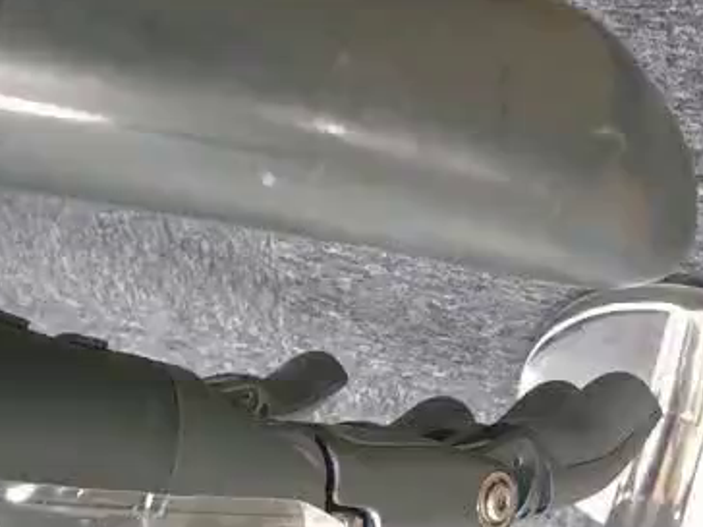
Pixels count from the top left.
Tell me how far it is between the spot at pixel x=55, y=261 and the spot at pixel x=495, y=379.
[A] 88 centimetres [B] 56 centimetres [C] 139 centimetres
B
how far the spot at pixel x=217, y=309 from the spot at pixel x=147, y=290
[A] 10 centimetres [B] 5 centimetres
A
The spot at pixel x=240, y=340 is how far from the camera?
[A] 30 centimetres [B] 98 centimetres [C] 54 centimetres [D] 177 centimetres
B
Tell me the distance between the spot at pixel x=420, y=365 and the spot at pixel x=240, y=340.
[A] 15 centimetres [B] 22 centimetres [C] 10 centimetres
B
Please compare the spot at pixel x=217, y=309 and the spot at pixel x=495, y=379 and say which is nearer to the camera.
[A] the spot at pixel x=217, y=309 [B] the spot at pixel x=495, y=379
B
How far away from the viewer does the spot at pixel x=147, y=290 sit?
[A] 45 centimetres [B] 151 centimetres [C] 100 centimetres [D] 67 centimetres
C
How far is the spot at pixel x=674, y=377 from me, looking through this camera?
[A] 46 centimetres [B] 70 centimetres [C] 107 centimetres [D] 30 centimetres
B
